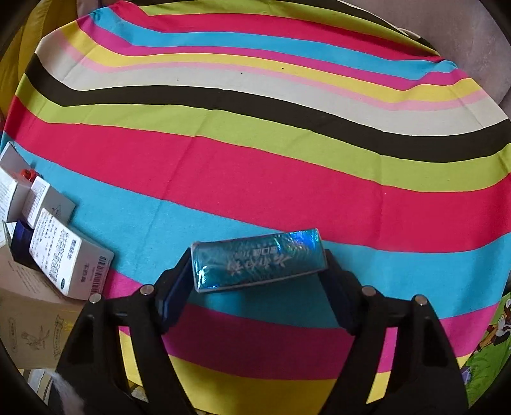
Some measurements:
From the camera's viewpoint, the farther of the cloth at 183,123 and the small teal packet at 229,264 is the cloth.
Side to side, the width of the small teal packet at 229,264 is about 0.022 m.
